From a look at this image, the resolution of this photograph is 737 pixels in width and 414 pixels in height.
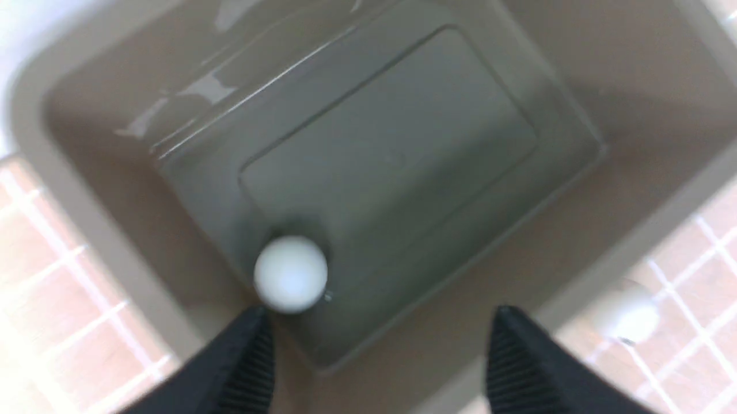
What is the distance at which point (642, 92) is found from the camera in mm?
306

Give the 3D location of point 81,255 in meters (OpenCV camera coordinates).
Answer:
(-0.168, 0.024, 0.304)

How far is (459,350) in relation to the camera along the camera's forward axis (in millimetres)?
249

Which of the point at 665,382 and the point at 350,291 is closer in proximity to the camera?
the point at 350,291

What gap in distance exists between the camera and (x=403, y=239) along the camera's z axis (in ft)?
1.076

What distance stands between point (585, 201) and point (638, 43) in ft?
0.304

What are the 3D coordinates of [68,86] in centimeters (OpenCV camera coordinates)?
(-12.7, -5.4, 22.0)

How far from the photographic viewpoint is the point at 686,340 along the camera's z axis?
35.0 centimetres

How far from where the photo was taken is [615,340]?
0.343 meters

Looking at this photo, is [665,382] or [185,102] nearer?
[185,102]

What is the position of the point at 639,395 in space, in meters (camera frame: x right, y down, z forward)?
(0.176, 0.120, 0.342)

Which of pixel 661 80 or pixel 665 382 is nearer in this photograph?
pixel 661 80

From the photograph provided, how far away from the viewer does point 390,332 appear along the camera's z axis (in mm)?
313

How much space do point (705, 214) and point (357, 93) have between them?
254 mm

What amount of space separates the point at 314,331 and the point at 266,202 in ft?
0.275

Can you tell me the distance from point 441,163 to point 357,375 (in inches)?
5.61

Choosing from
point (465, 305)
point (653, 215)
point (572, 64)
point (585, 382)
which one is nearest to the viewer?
point (585, 382)

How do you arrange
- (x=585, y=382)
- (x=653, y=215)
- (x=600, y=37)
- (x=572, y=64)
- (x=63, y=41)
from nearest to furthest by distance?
(x=585, y=382) → (x=63, y=41) → (x=653, y=215) → (x=600, y=37) → (x=572, y=64)

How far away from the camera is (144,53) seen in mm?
236

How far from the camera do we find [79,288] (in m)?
0.301

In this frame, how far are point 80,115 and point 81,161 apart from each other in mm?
25

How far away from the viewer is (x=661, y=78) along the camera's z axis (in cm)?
29.2

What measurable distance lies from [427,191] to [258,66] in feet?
0.422
